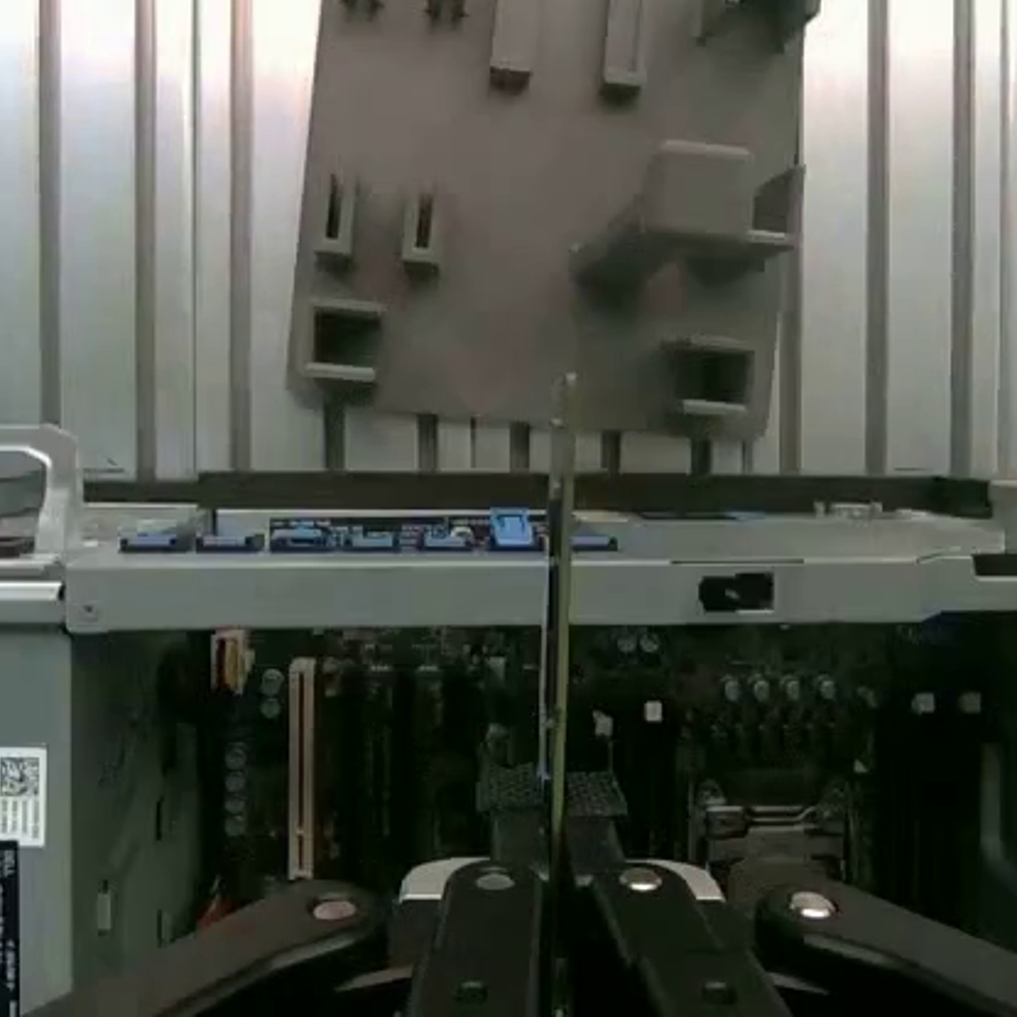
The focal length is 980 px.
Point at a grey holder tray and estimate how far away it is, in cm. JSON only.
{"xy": [552, 170], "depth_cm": 41.0}
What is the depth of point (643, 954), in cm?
9.4
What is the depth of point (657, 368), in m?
0.417
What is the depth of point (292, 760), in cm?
38.3
